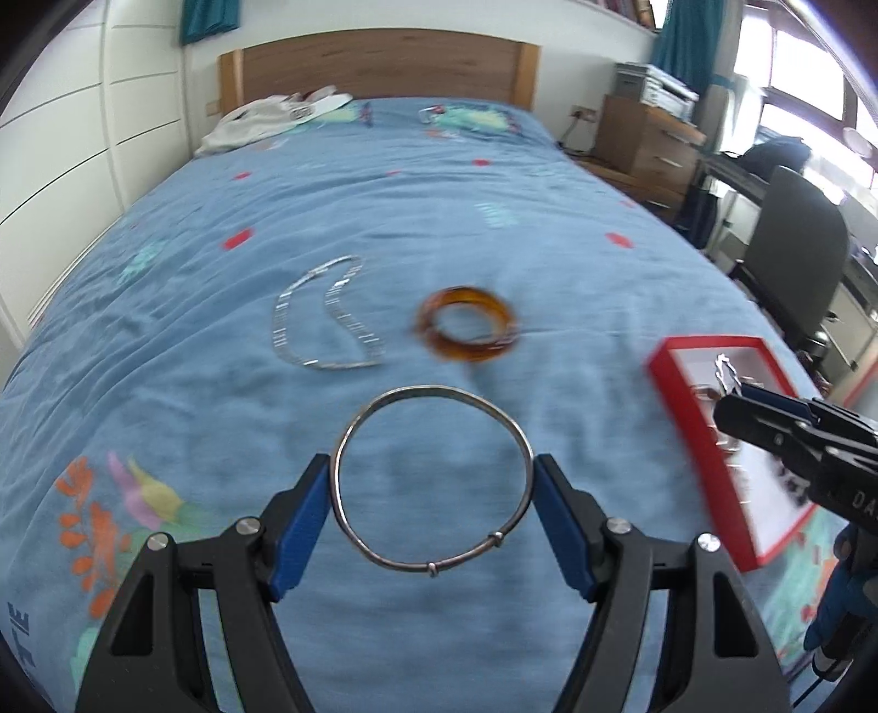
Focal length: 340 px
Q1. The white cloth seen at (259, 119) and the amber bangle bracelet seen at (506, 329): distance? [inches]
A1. About 51.3 in.

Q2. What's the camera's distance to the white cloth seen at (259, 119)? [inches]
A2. About 34.5 in.

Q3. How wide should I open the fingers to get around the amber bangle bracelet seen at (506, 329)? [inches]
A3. About 3.2 in.

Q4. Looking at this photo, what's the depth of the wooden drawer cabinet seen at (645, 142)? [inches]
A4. About 45.0 in.

